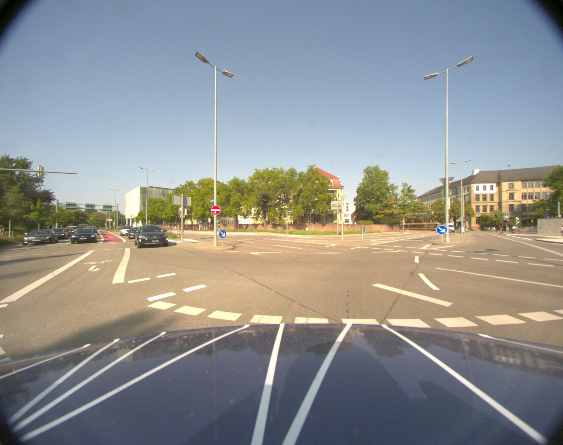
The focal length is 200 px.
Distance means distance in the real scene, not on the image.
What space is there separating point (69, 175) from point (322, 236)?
26.0 meters

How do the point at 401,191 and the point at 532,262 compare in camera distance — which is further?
the point at 401,191

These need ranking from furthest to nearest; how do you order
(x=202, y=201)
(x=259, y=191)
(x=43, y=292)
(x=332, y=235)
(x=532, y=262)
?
(x=202, y=201) > (x=259, y=191) > (x=332, y=235) > (x=532, y=262) > (x=43, y=292)

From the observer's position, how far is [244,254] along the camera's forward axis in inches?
430

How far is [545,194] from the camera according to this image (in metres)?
62.2

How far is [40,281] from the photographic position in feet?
21.0

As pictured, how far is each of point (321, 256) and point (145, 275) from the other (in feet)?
23.8

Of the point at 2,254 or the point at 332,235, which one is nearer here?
the point at 2,254

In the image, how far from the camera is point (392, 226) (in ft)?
201

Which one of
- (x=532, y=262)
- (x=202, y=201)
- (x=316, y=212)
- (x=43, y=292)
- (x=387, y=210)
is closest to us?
(x=43, y=292)

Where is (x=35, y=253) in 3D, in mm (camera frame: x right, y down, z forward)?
(-16657, 1924, 13305)

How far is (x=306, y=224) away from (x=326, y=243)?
42595mm

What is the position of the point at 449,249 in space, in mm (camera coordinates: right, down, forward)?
(9527, 1437, 11283)

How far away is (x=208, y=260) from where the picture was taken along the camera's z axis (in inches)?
361

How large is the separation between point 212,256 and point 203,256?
1.65 feet

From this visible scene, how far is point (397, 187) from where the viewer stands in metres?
64.5

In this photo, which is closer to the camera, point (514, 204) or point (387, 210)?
point (387, 210)

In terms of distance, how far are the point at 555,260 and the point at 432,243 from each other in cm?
723

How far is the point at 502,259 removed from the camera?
8.28 meters

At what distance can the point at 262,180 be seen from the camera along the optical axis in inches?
2527

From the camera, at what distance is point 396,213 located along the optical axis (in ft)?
196

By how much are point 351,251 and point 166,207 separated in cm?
8143

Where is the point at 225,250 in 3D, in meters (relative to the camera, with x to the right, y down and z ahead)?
(-3.43, 1.58, 11.92)
